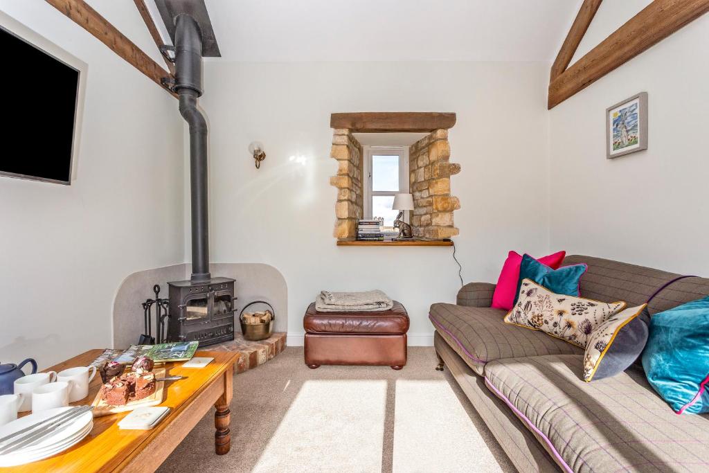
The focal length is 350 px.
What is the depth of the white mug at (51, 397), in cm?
113.8
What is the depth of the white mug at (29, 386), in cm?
118.4
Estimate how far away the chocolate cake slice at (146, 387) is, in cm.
127.6
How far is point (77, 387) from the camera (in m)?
1.28
